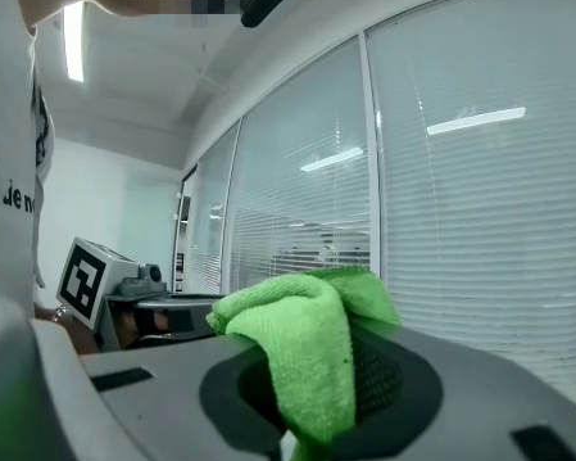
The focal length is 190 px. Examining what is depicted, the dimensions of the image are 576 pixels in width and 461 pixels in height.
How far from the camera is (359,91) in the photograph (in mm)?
632

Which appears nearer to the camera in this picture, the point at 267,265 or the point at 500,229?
the point at 500,229

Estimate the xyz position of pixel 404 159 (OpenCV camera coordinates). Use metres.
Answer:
(0.344, -0.213, 0.491)

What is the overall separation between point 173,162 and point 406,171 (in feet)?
11.127

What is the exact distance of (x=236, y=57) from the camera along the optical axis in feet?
6.040

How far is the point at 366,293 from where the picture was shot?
0.312ft

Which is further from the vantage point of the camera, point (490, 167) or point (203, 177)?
point (203, 177)

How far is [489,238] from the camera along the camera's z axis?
1.017ft

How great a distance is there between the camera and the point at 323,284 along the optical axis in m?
0.095

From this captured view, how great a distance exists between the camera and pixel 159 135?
273.4 centimetres

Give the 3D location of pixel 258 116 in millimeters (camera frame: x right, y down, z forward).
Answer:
(-227, -781, 1233)

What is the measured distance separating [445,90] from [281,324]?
2.397 feet

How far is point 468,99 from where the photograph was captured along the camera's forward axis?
0.333 meters

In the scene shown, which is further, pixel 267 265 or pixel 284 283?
pixel 267 265

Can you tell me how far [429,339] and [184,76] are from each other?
328.0 centimetres

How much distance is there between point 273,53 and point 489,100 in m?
1.611

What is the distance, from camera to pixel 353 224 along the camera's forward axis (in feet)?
2.019
